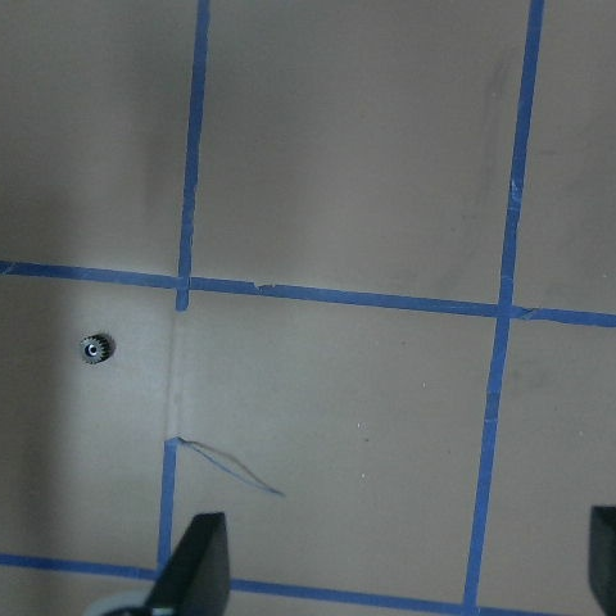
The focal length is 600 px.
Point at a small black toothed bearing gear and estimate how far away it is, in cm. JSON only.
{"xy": [96, 347], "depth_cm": 46.1}
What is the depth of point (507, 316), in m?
0.450
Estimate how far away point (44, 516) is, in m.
0.481
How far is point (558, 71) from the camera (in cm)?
43.3
